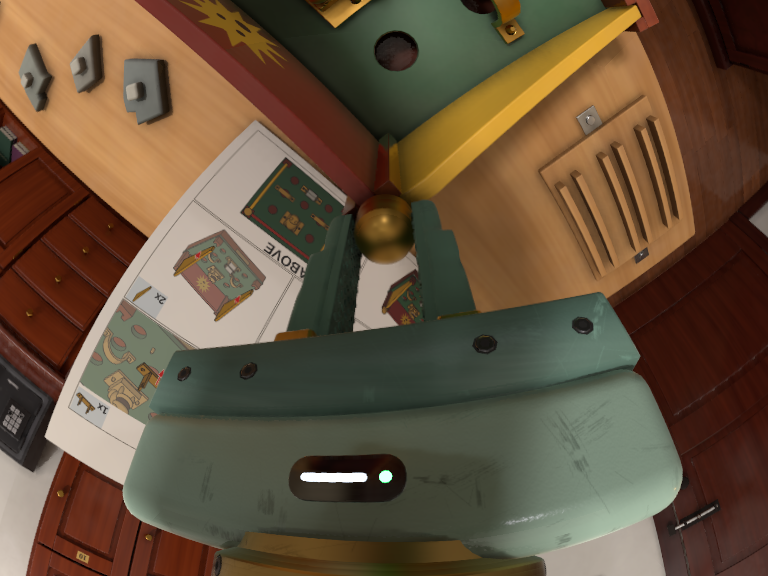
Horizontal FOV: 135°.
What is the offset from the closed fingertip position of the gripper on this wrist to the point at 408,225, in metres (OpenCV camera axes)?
(0.009, 0.003, -0.016)

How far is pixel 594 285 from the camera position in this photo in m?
0.367

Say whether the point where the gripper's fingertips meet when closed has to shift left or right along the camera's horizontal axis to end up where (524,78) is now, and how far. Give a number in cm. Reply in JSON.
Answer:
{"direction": "right", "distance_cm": 7.6}

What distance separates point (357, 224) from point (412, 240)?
2.4cm

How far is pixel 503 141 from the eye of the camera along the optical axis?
0.262 meters

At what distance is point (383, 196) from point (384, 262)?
0.098 feet

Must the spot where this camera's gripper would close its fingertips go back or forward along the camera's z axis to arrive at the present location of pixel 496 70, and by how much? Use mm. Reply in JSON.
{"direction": "forward", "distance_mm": 33}

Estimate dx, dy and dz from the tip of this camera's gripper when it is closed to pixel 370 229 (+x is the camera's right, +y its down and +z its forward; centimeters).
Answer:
(-0.6, 0.5, -1.9)

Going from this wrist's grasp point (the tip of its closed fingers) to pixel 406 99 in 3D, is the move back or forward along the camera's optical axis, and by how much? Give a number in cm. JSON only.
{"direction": "forward", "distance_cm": 5.0}

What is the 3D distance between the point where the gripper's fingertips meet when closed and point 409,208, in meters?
0.014

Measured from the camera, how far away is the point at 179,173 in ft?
0.914

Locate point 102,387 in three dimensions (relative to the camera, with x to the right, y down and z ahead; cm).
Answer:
(-18.4, 6.5, 15.1)

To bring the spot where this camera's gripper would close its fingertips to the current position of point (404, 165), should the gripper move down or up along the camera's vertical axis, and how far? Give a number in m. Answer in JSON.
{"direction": "up", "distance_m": 0.039}

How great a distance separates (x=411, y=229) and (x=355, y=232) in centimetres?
2.4

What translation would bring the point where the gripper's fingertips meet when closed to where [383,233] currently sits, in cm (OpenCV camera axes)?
(-0.1, 0.7, -2.0)

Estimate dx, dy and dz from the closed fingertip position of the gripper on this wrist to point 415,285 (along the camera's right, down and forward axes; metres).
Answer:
(0.031, 0.026, 0.184)

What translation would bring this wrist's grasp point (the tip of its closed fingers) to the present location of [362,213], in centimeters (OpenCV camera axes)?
(-1.0, -0.3, -1.3)

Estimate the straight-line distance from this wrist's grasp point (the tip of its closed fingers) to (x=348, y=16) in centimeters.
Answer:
14.8

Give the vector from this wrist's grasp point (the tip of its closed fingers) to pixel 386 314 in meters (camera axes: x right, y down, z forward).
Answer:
(0.002, 0.054, 0.155)

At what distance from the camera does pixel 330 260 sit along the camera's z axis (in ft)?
0.383
